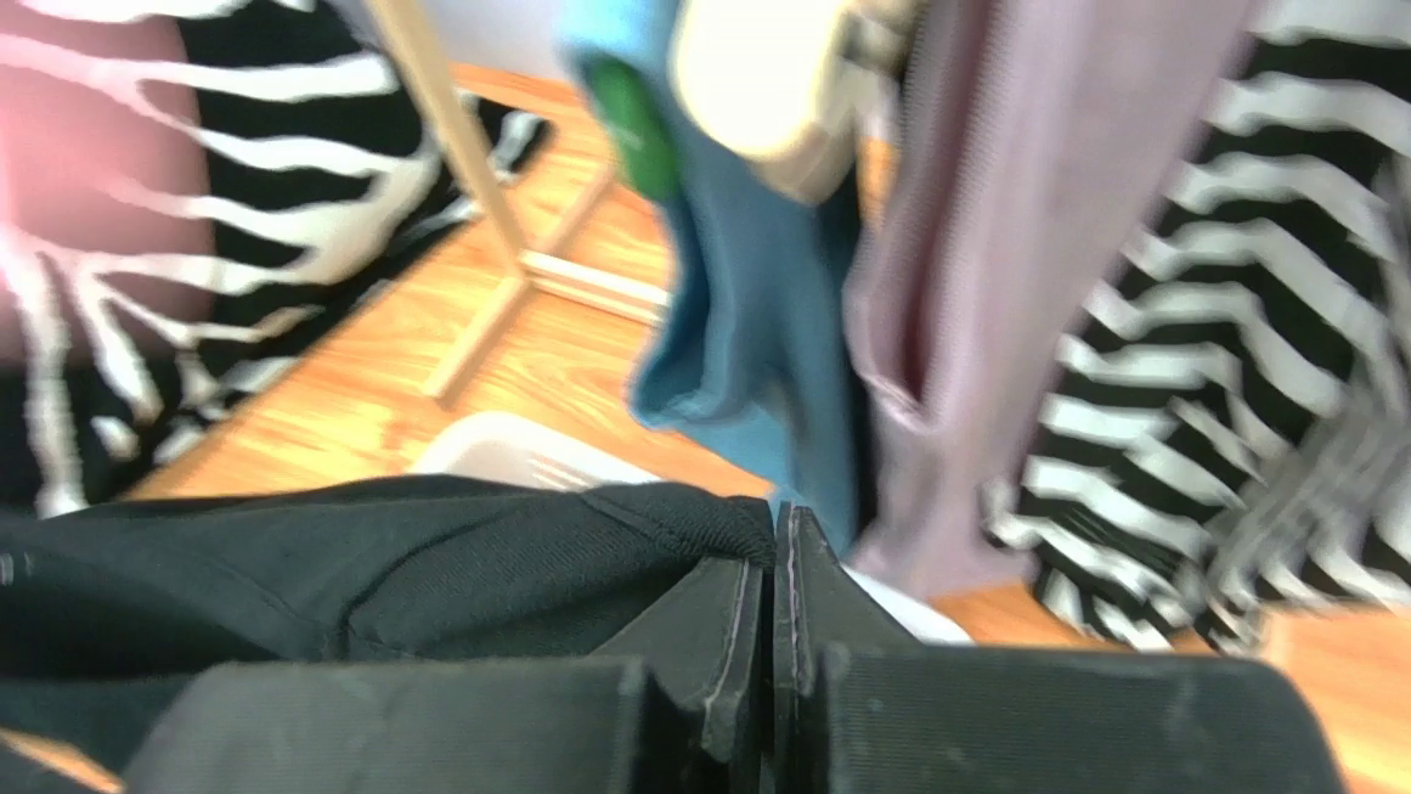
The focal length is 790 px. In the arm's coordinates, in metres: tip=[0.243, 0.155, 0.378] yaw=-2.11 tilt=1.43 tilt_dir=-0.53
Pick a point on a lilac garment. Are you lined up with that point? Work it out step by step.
Lilac garment: at (942, 281)
Where the gripper would land if lowered straight down: (811, 789)
Gap right in the image ~ 0.048 m
Gap up in the image ~ 0.093 m
Image right, in the arm's axes = (cos(yaw), sin(yaw)) = (cos(-2.11), sin(-2.11)) = (-0.513, -0.858)
Image up, in the arm's axes = (-sin(yaw), cos(yaw)) = (0.858, -0.513)
Move = gap right * image right + gap up * image up = 0.048 * (-0.513, -0.858) + 0.093 * (0.858, -0.513) = (0.055, -0.089) m
Goal = tip + move = (0.243, 0.155) + (0.055, -0.089) = (0.298, 0.066) m
Length of the move = sqrt(0.055**2 + (-0.089)**2) = 0.105 m
Lined up (within 0.02 m)? 0.105 >= 0.02, so no
